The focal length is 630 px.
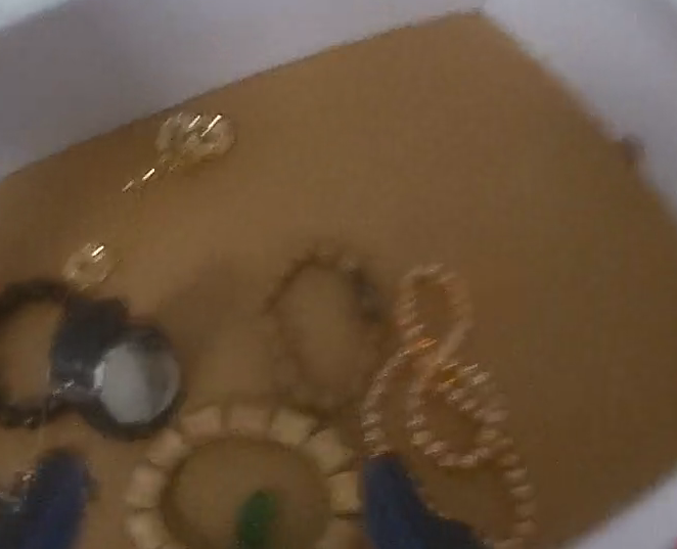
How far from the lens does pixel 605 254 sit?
286mm

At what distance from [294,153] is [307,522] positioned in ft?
0.60

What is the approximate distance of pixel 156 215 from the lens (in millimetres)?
298

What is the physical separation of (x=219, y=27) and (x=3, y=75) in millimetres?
114

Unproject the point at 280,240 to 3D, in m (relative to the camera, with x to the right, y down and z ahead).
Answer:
(-0.027, -0.016, 0.290)

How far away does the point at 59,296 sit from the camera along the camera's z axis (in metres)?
0.27

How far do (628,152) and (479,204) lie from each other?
0.10m

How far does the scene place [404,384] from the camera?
253mm

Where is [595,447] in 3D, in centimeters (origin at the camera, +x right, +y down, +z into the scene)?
(10.9, 6.9, 23.9)

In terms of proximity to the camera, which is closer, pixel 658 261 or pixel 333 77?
pixel 658 261

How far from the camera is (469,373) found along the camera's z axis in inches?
10.03

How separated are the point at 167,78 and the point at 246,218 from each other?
0.312ft

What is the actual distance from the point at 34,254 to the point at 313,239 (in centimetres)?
14.0

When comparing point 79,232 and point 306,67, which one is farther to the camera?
point 306,67

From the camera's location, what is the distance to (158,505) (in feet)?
0.71

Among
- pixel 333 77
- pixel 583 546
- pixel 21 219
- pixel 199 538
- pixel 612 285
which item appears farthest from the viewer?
pixel 333 77

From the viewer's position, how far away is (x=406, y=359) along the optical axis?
0.849ft

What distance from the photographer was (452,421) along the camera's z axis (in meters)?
0.24

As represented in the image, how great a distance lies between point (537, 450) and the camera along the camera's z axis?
239mm

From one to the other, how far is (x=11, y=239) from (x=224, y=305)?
0.404ft

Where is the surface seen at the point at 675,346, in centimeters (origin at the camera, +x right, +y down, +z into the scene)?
(15.8, 3.1, 26.1)

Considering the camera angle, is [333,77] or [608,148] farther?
[333,77]

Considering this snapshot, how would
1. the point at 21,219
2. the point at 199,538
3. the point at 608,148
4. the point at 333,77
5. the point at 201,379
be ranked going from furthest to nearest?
the point at 333,77
the point at 608,148
the point at 21,219
the point at 201,379
the point at 199,538
